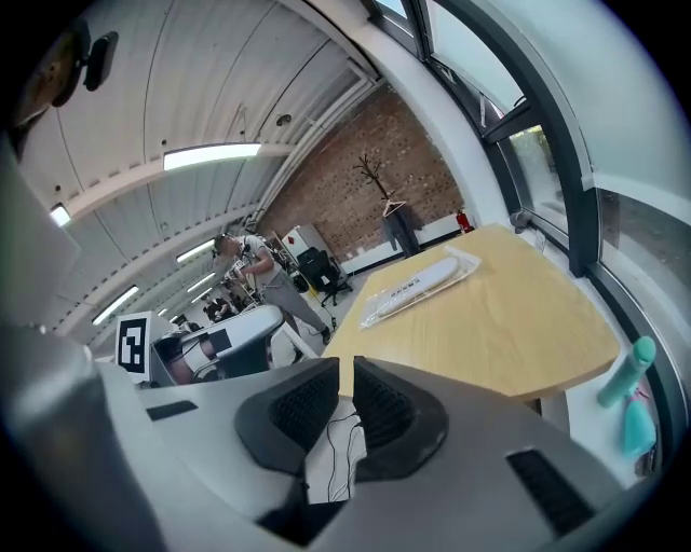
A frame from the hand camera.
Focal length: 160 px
Q1. Camera distance of the bag at pixel [420, 286], in m? A rough figure will do. Just the number.
A1. 0.4

Q2. So how far is point [315, 207] from the bag at pixel [420, 286], in m? A rough figure will do. Just the number.
A2. 3.3

Q3. Estimate, in the real 3D scene, the distance from point [283, 194] to point [378, 210]. (Unit: m) A rough figure will do. Just the number.
A3. 2.3

Q4. Compare the depth of point [430, 321] and point [283, 194]. Which is farther?
A4. point [283, 194]

Q5. Distance of point [430, 321] relative to point [348, 262], in m? A rough figure will do. Just the number.
A5. 3.4

Q6. Can you tell me which is farther away, point [460, 224] or point [307, 217]?
A6. point [307, 217]

